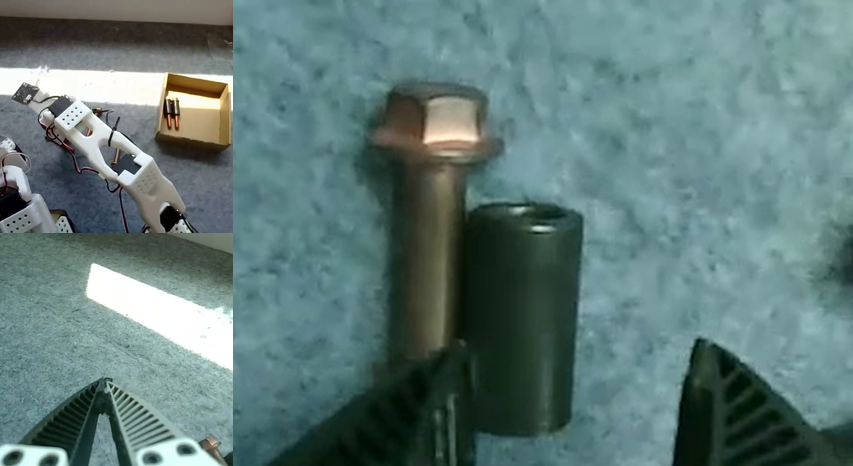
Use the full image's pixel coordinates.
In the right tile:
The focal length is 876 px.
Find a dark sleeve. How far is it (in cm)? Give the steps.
Pixel: (522, 314)
Opposite edges: (510, 436), (525, 203)
Size in pixels = √((525 − 510)² + (436 − 203)²) = 233 px
Physical size ≈ 3.7 cm
Distance from the camera = focal length × physical size / size in pixels = 876 × 3.7 / 233 = 13.9 cm
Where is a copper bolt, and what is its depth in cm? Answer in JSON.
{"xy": [431, 227], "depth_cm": 13.7}
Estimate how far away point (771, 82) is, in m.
0.143
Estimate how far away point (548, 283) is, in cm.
13.4
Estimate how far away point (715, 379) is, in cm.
11.7
